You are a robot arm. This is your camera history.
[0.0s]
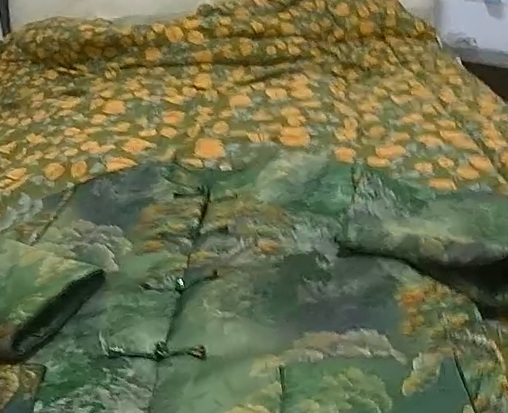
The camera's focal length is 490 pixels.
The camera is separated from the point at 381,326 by 0.376m.
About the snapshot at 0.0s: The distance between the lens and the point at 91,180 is 0.693m.
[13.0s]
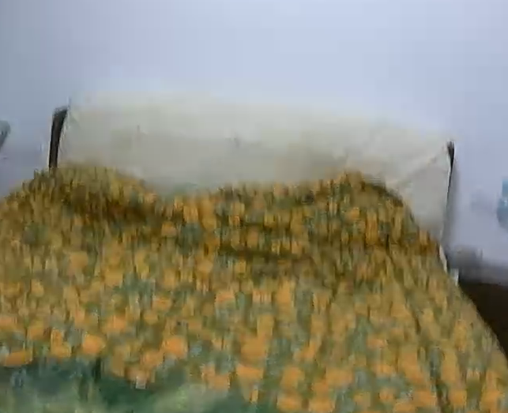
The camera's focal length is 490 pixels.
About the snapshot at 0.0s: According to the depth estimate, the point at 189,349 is 0.390m from the camera.
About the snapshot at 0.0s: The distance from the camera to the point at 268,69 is 1.364m.
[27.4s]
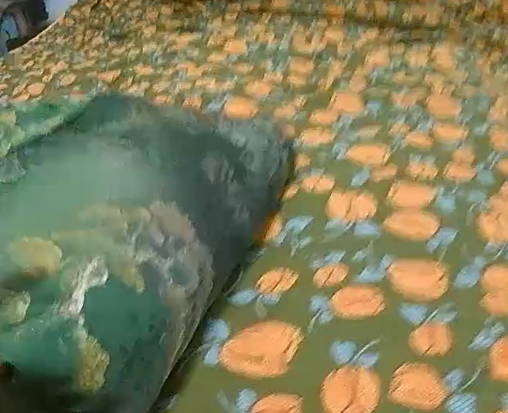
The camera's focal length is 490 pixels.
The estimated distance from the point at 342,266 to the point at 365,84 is 0.503m.
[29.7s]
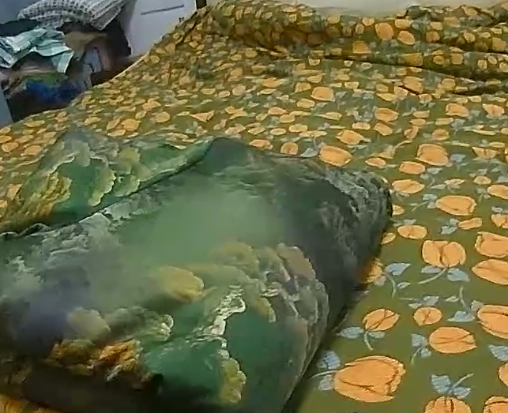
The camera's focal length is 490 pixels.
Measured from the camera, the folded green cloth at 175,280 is 0.317m away.
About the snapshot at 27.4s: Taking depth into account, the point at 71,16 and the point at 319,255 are 1.683m apart.
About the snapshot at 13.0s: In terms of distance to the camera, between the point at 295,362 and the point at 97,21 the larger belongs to the point at 97,21.
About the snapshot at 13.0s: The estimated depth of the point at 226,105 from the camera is 2.076m.
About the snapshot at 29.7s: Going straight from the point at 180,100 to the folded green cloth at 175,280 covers 0.989m.
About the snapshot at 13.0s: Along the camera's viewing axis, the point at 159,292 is 1.121m out.
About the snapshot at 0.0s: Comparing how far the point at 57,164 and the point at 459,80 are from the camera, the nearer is the point at 57,164.
